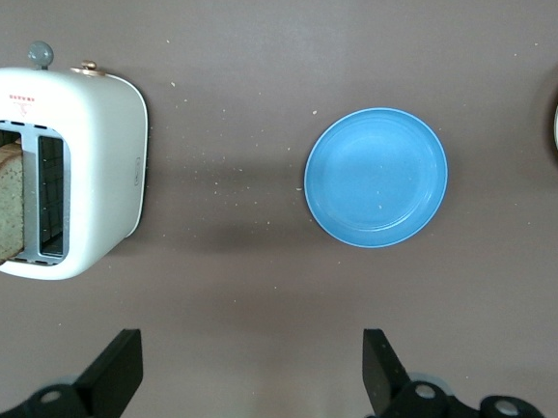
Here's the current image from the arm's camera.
In the camera view, is neither 'the gripper is left of the toaster' nor 'the toaster is right of the gripper' false? no
Suppose the picture is shown in a mirror. Does the toaster then appear on the left? no
If the photo were flipped vertically, which side would the blue plate at [376, 176] be on, left or right? right
After flipping this image so top swaps with bottom, is the blue plate at [376, 176] on the left or right? right
